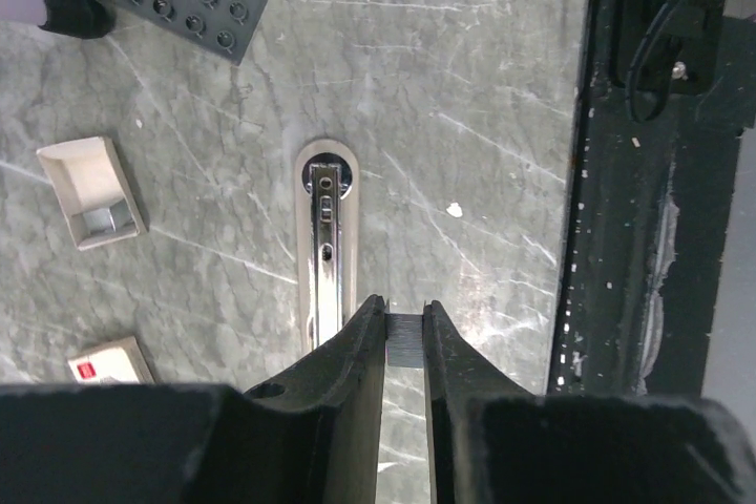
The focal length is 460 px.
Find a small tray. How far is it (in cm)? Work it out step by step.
Position in the image: (79, 162)
Edge pixels: (71, 141), (110, 241)
Span in the image = √((110 − 71)² + (241 − 141)²) = 107 px
Actual span ≈ 5.3 cm
Depth = focal length × actual span ÷ span in the image = 460 × 5.3 ÷ 107 = 22.8 cm
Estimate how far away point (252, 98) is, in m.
0.249
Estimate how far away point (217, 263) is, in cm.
26.1
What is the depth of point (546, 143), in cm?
28.5
